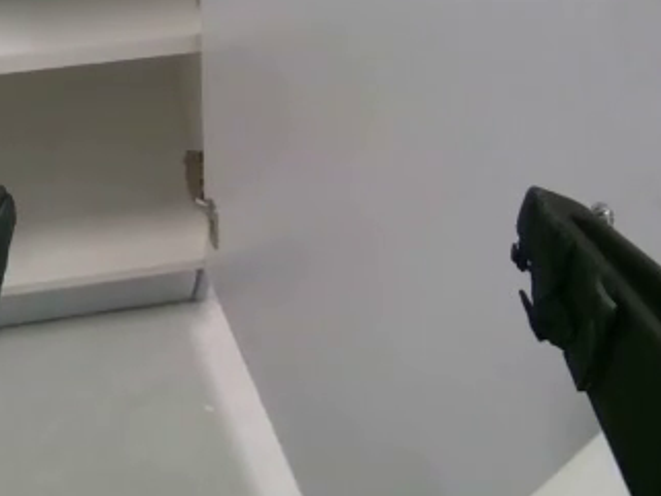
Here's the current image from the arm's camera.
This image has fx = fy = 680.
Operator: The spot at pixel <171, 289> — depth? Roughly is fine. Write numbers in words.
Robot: Seventy-five centimetres.
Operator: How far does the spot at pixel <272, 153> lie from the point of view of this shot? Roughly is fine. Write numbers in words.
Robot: Forty-three centimetres.
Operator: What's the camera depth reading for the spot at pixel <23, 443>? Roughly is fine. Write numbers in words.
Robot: Sixty-five centimetres.
